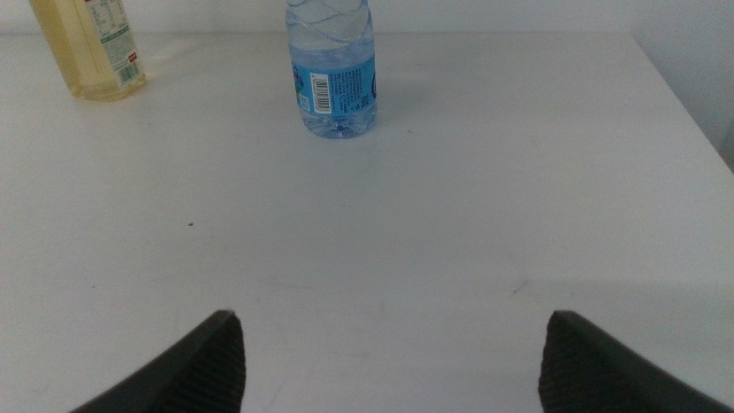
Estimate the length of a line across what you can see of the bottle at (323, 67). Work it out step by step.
Physical size ≈ 6.2 cm
Edge pixels: (293, 71), (374, 63)
Size in pixels = √((374 - 293)² + (71 - 63)²) = 81 px
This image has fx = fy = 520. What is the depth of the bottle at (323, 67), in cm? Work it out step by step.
Distance = focal length · physical size / size in pixels = 520 · 6.2 / 81 = 39.8 cm
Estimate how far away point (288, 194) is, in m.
0.36
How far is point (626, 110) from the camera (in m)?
0.43
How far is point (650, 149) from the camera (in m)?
0.38
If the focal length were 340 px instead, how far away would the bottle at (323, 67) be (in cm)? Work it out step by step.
Distance = focal length · physical size / size in pixels = 340 · 6.2 / 81 = 26.0 cm
